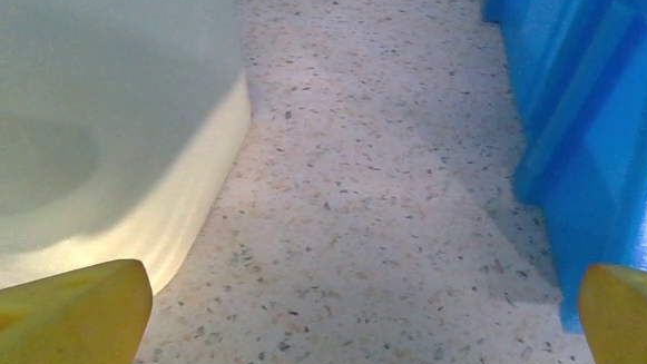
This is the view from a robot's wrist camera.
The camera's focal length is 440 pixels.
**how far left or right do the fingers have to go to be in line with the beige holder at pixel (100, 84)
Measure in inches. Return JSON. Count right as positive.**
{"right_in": -2.5}

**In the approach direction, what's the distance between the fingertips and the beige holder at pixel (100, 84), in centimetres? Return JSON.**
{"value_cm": 2.9}

